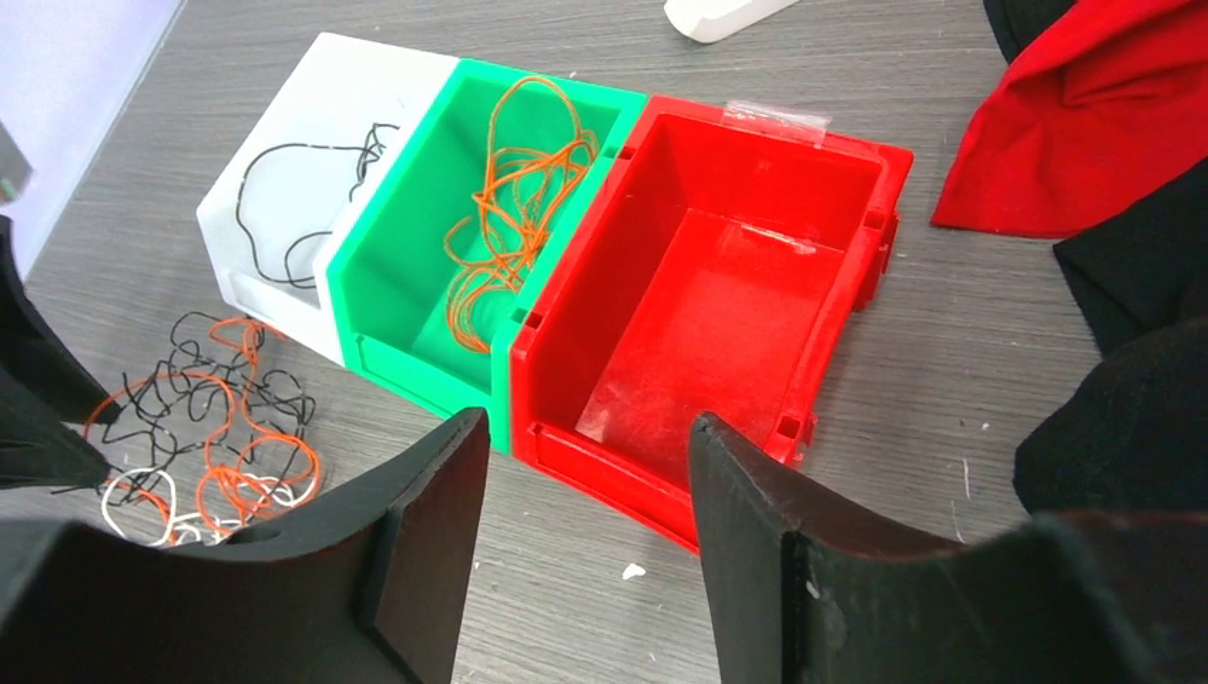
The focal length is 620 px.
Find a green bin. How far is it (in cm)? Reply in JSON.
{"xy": [413, 364], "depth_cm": 31.9}
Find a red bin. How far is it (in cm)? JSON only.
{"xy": [754, 128], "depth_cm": 26.7}
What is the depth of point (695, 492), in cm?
13.3
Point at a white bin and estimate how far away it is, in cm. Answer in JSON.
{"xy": [278, 302], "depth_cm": 37.0}
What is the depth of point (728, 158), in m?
0.292
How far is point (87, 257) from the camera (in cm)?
51.7
